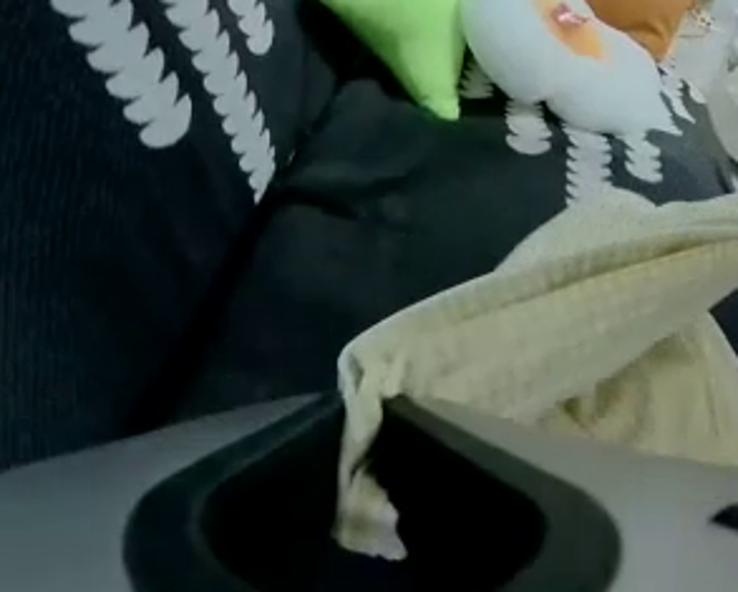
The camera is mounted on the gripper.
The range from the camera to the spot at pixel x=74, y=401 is 17.2 centimetres.
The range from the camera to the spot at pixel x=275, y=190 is 32.3 centimetres.
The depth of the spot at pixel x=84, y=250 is 16.8 centimetres.
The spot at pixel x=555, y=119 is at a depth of 38.0 centimetres.
